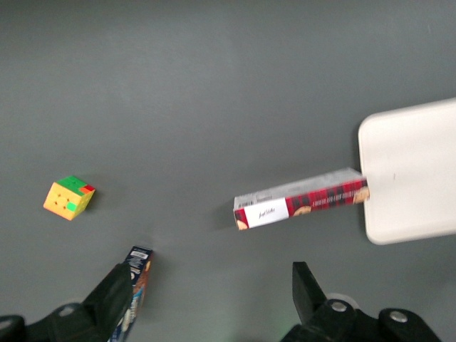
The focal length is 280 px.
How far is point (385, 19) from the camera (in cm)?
48.5
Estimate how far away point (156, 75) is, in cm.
51.4
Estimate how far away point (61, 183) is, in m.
0.524
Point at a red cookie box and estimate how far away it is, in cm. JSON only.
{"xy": [303, 203], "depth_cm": 47.3}
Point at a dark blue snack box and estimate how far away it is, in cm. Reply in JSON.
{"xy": [137, 273], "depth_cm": 51.9}
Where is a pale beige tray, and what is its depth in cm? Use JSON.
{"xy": [413, 172], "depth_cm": 54.3}
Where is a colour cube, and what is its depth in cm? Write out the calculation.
Position in the image: (68, 197)
Endpoints: (59, 215), (78, 179)
Size in pixels = √((78 - 59)² + (215 - 179)²) = 41 px
Actual size ≈ 7.8 cm
Distance = focal length · actual size / size in pixels = 280 · 7.8 / 41 = 53.3 cm
